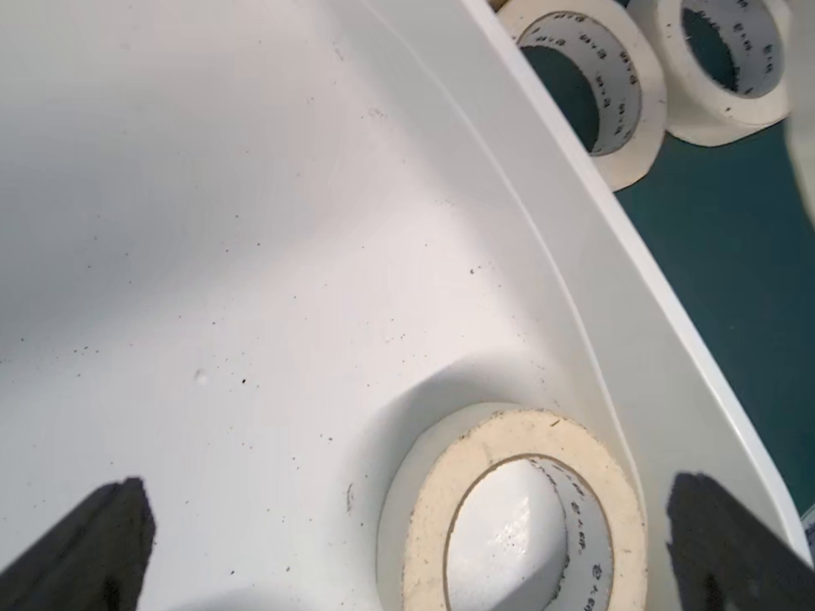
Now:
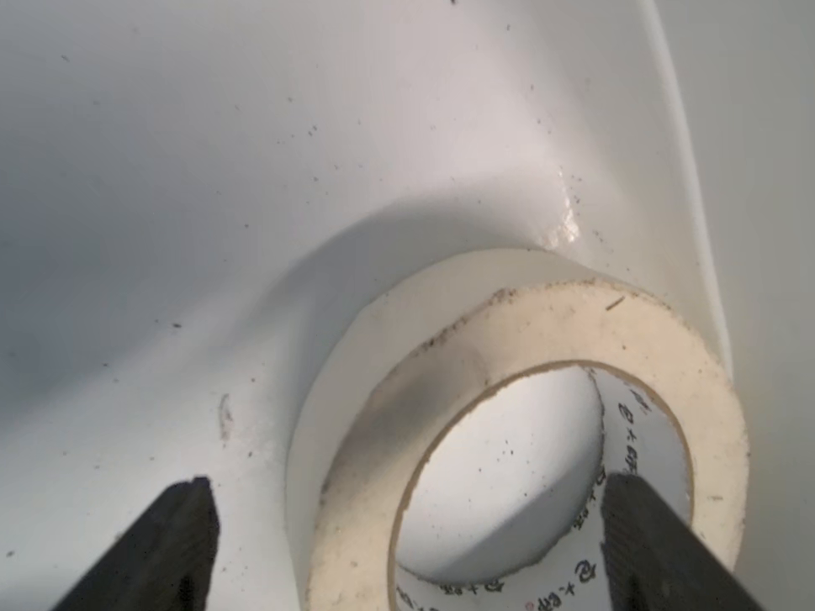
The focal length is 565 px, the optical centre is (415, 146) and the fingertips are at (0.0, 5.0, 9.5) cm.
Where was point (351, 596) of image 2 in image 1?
[424, 582]
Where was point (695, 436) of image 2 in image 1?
[609, 508]
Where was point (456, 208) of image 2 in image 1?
[473, 379]
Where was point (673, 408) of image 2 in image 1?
[594, 488]
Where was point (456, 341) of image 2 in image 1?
[474, 437]
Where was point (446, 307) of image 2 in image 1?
[468, 422]
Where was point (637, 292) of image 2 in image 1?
[566, 417]
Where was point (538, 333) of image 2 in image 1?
[516, 436]
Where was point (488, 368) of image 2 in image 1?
[491, 453]
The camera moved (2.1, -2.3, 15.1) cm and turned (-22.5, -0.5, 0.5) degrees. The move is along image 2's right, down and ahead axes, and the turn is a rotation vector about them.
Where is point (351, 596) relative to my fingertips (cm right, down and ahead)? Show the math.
In image 1: (424, 582)
Lens distortion: small
With the camera's turn undone = (424, 582) rotated by (22.5, 0.5, -0.5) degrees = (429, 299)
Parallax in y = 299 − 596 = -297 px
Pixels from centre = 299 − 146 = 153 px
Depth = (focal length × move down − pixels from centre × move ahead) ÷ parallax = (565 × (-2.3) − 153 × 15.1) ÷ (-297) = (-1299.5 − 2310.3) ÷ (-297) = -3609.8 ÷ (-297) = 12.2 cm
Right of the camera ≈ -1.4 cm
Down from the camera ≈ 9.1 cm
Offset = (right, down, depth) − fingertips = (-1.4, 9.1, 12.2) − (0.0, 5.0, 9.5) = (-1.4, 4.1, 2.7) cm
Is that point where the fingertips would close? no
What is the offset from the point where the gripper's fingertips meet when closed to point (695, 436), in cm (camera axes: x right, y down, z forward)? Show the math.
In image 1: (609, 508)
Lens distortion: small, but non-square pixels can throw off triangulation
Estimated depth ≈ 13.8 cm
Right of the camera ≈ 6.9 cm
Down from the camera ≈ 6.6 cm
Offset = (right, down, depth) − fingertips = (6.9, 6.6, 13.8) − (0.0, 5.0, 9.5) = (6.9, 1.6, 4.3) cm
Is that point where the fingertips would close? no
